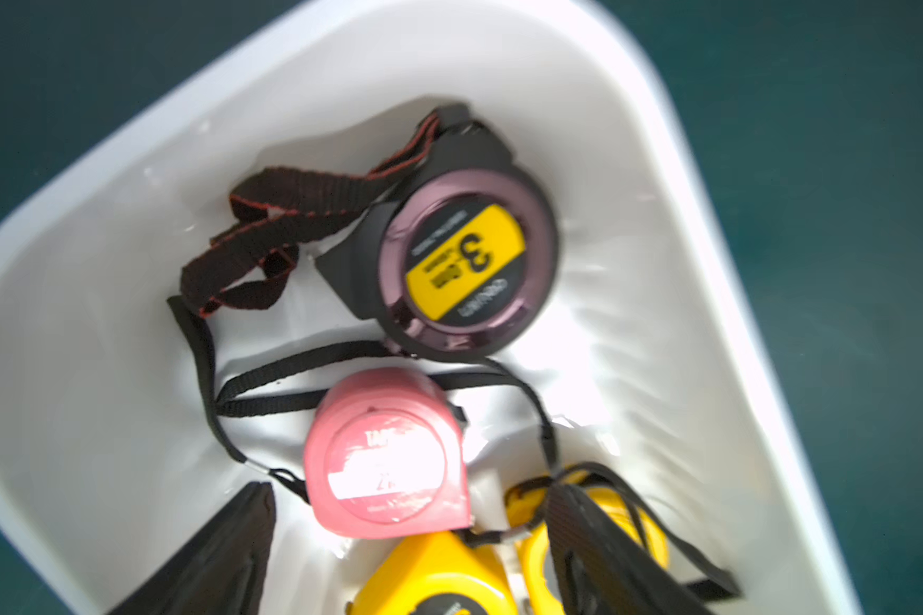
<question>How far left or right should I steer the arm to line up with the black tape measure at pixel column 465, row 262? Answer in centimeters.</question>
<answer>That's 1.4 centimeters to the right.</answer>
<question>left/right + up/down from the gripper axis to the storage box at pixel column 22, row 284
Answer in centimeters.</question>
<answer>Go 8.3 centimeters to the left and 5.8 centimeters up.</answer>
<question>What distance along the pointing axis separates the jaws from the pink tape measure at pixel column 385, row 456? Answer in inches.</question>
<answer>0.8 inches in the pointing direction.</answer>
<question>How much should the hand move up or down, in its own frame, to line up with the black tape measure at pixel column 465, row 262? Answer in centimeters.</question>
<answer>Go 5.4 centimeters up.</answer>
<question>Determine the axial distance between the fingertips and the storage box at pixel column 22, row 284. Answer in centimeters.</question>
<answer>About 0.7 centimeters.</answer>
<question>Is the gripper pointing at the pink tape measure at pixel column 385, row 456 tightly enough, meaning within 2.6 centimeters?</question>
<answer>Yes</answer>
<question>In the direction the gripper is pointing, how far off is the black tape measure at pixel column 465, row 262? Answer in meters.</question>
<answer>Approx. 0.029 meters.</answer>
